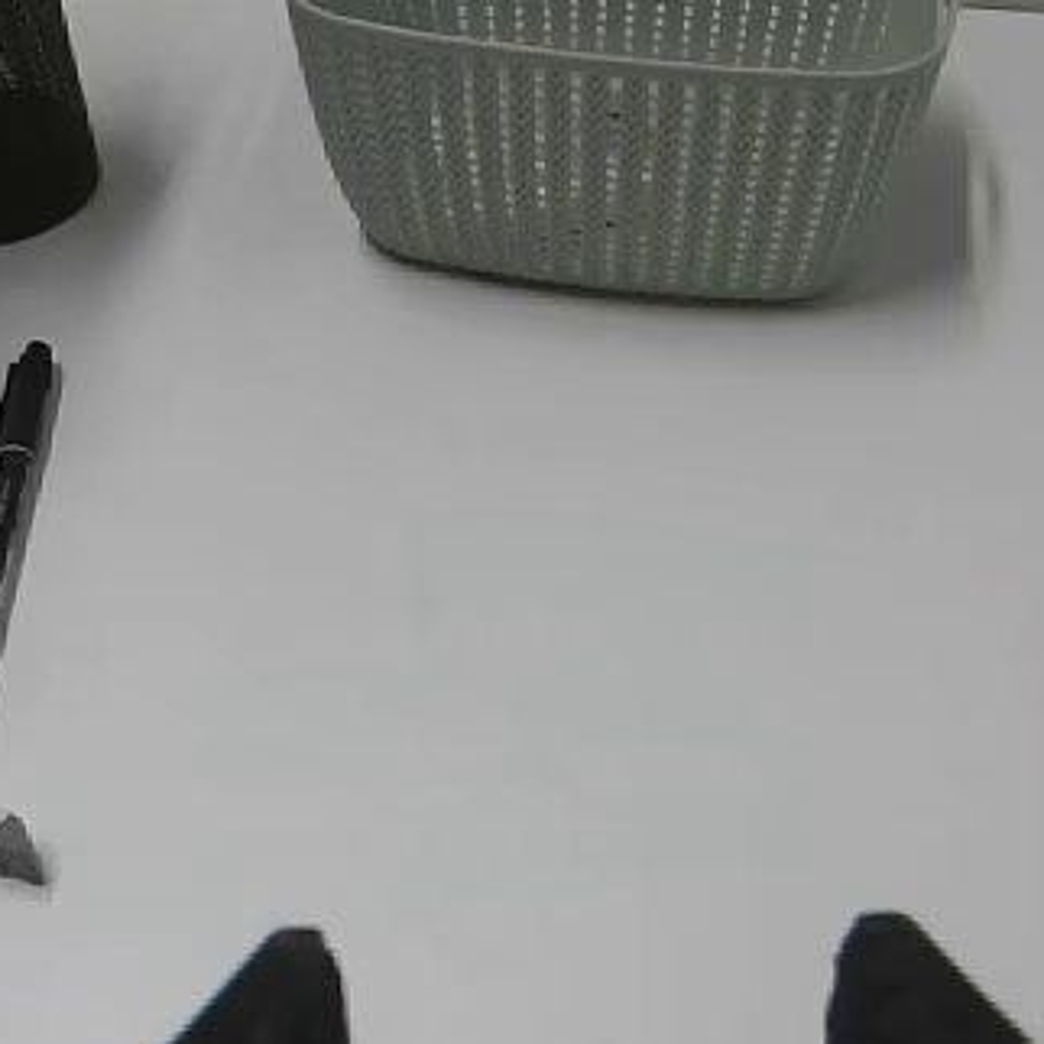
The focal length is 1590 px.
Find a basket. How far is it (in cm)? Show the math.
Position in the image: (682, 147)
Endpoints: (329, 150), (902, 150)
Apparent size = 902 - 329 = 573 px
True size ≈ 17.5 cm
Distance = focal length × true size / apparent size = 1590 × 17.5 / 573 = 48.6 cm
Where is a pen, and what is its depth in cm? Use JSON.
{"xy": [27, 397], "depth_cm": 47.4}
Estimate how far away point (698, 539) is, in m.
0.46
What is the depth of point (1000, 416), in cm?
49.2
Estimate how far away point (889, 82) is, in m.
0.45
